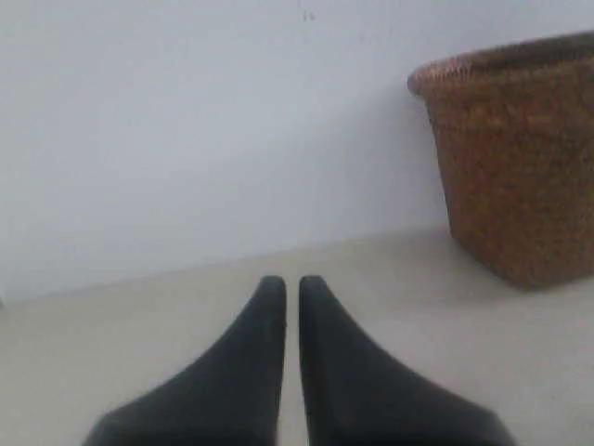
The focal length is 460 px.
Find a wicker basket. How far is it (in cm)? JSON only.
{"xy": [521, 167], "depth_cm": 46.2}
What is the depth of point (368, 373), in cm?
6.6
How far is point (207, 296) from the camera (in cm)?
60.8
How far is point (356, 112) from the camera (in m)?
0.628
